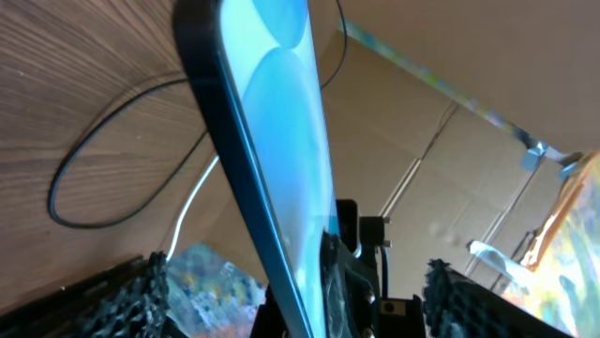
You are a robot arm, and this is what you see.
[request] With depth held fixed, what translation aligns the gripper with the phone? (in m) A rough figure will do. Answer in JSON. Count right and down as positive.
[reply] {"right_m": -0.01, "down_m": -0.07}
